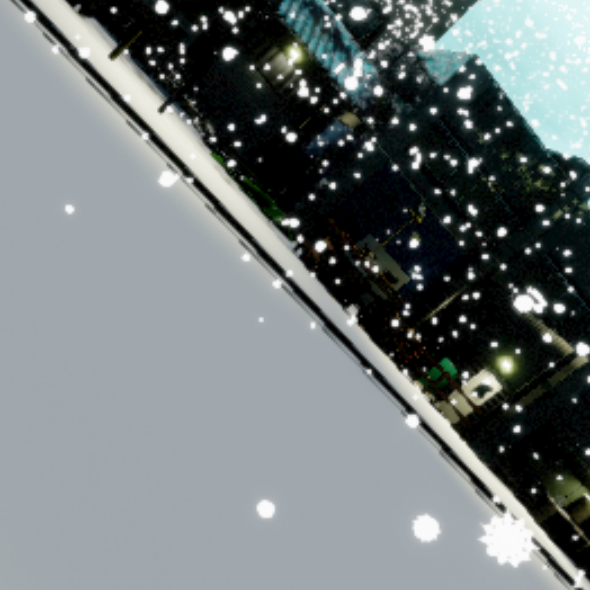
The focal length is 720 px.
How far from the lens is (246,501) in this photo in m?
6.07

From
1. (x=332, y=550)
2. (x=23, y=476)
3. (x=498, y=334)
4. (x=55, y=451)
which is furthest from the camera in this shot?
(x=498, y=334)

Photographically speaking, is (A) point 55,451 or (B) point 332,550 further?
(B) point 332,550

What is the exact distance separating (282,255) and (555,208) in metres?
15.9

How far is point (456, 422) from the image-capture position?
93.5 ft

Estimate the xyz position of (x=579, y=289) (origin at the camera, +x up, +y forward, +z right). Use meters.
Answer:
(0.37, 34.78, 12.34)

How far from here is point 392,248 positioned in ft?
106

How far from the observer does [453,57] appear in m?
31.9

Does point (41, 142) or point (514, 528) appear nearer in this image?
point (514, 528)

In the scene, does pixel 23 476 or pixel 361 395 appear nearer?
pixel 23 476

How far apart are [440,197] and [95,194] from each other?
24.6 meters

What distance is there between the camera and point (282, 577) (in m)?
5.64

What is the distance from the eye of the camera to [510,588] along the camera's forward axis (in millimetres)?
14358

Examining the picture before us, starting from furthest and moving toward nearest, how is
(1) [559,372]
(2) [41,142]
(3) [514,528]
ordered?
(1) [559,372] → (2) [41,142] → (3) [514,528]

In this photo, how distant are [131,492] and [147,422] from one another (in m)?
0.99

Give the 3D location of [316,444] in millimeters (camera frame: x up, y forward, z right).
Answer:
(-1904, 9545, 201)

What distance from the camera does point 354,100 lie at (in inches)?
1226

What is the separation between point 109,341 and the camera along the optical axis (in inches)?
232

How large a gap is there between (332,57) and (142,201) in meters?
22.7

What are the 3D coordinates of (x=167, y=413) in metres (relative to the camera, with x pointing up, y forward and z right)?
(-0.97, 5.91, -1.08)

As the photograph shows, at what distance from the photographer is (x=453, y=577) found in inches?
429

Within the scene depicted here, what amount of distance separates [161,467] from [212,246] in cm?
878

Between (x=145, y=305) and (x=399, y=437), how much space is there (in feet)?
33.0
